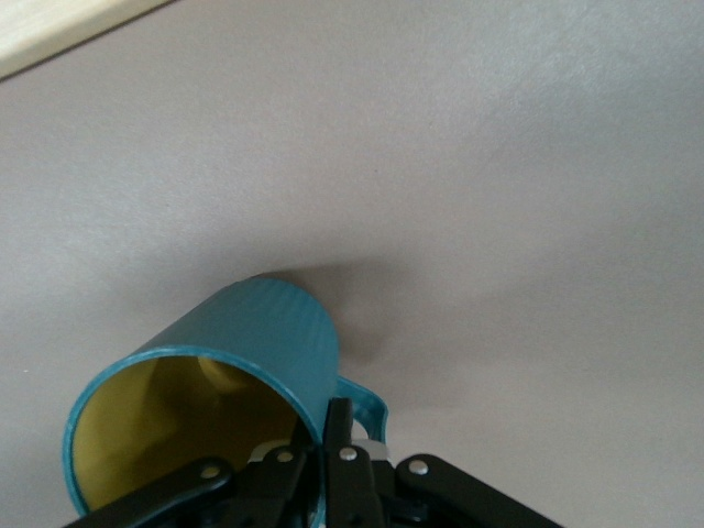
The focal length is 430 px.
the surface at (600, 158) distance from viewpoint: 20 centimeters
camera distance the surface at (249, 186) minus the surface at (310, 352): 5 centimeters
distance from camera to the cup located at (254, 342): 14 centimeters
the surface at (629, 191) z distance from camera: 20 centimeters
the surface at (121, 509) vs the surface at (271, 436) closest: The surface at (121, 509)
the surface at (186, 208) camera range: 21 centimeters
